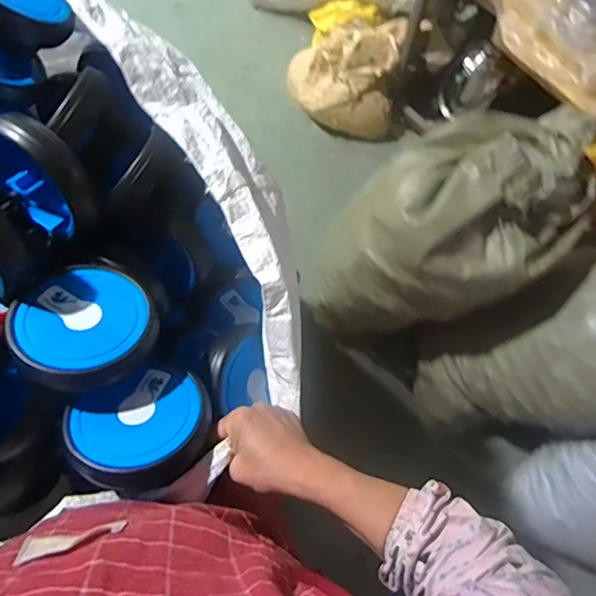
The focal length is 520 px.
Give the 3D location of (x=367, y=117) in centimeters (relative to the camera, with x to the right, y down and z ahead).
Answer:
(21.9, -56.9, 164.7)

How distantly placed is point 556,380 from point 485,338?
0.878 ft

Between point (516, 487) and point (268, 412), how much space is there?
3.439ft

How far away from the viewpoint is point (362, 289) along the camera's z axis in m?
1.130

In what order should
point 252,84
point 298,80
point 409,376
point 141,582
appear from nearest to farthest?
1. point 141,582
2. point 409,376
3. point 298,80
4. point 252,84

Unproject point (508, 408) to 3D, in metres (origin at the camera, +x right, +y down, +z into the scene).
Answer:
(0.480, 0.253, 1.195)

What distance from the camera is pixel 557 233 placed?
99.8cm

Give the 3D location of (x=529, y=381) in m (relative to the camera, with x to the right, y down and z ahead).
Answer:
(0.495, 0.179, 1.116)

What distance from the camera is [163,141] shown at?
56.1 cm

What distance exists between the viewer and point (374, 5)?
5.276ft

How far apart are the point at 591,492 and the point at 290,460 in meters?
0.972

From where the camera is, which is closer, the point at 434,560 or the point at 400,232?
the point at 434,560

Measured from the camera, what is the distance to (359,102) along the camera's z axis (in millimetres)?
1606

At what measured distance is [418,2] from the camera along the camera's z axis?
1.433m

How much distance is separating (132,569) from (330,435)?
3.950 feet

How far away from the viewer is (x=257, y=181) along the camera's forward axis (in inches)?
23.55

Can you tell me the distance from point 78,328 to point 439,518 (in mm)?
352

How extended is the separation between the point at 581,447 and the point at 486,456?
243mm

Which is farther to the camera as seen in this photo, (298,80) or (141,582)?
(298,80)

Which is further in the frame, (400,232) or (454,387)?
(454,387)

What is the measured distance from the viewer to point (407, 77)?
5.445 feet

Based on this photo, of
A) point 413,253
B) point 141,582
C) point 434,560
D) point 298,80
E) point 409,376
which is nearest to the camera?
point 141,582

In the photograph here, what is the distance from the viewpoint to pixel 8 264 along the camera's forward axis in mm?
483
